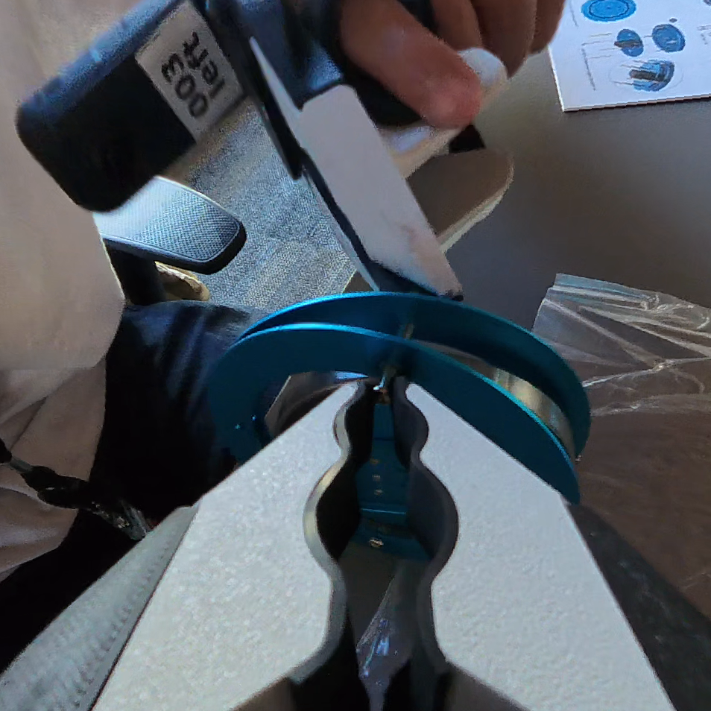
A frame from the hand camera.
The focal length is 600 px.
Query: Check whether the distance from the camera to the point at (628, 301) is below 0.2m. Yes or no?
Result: no
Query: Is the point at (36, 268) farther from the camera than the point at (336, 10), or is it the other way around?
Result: point at (36, 268)
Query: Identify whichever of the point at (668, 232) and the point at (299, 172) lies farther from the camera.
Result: point at (668, 232)
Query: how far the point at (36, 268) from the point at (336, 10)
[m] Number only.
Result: 0.293
